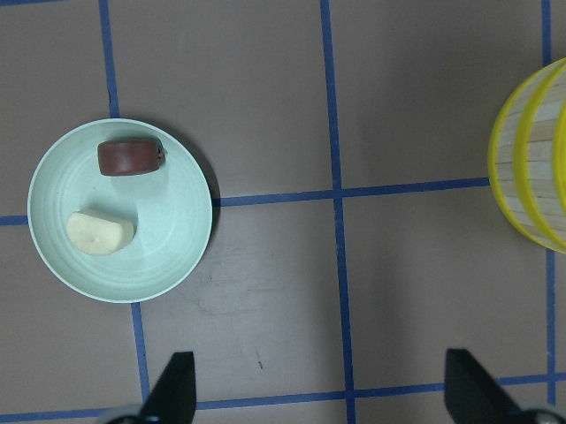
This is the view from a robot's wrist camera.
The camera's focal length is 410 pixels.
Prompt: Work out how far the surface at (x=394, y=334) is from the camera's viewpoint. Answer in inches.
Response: 18.9 in.

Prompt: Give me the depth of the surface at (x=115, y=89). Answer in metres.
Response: 0.455 m.

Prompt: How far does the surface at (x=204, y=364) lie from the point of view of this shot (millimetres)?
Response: 482 mm.

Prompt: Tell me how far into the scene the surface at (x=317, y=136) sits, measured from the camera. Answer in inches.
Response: 18.1 in.

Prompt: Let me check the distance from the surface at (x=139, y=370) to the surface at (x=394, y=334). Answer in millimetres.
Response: 304 mm.

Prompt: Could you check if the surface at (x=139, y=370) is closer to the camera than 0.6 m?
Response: Yes.

